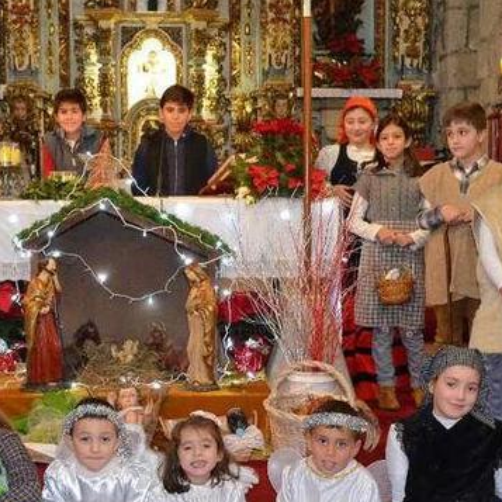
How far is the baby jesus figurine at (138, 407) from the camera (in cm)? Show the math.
Edge pixels: (107, 399), (161, 399)
Physical size ≈ 22.5 cm
Size in pixels = 161 - 107 = 54 px
Focal length ≈ 1160 px
Depth = focal length · physical size / size in pixels = 1160 · 22.5 / 54 = 483.3 cm
